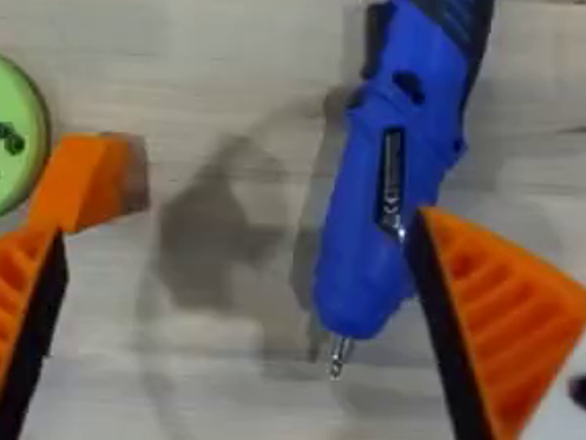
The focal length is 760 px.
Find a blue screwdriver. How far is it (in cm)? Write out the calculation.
Location: (428, 27)
Endpoints: (348, 124), (463, 148)
Span in pixels = √((463 − 348)² + (148 − 124)²) = 117 px
True span ≈ 5.4 cm
Depth = focal length × true span ÷ span in pixels = 760 × 5.4 ÷ 117 = 35.1 cm
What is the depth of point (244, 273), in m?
0.377
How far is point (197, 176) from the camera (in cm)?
37.7
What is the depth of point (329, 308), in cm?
33.6
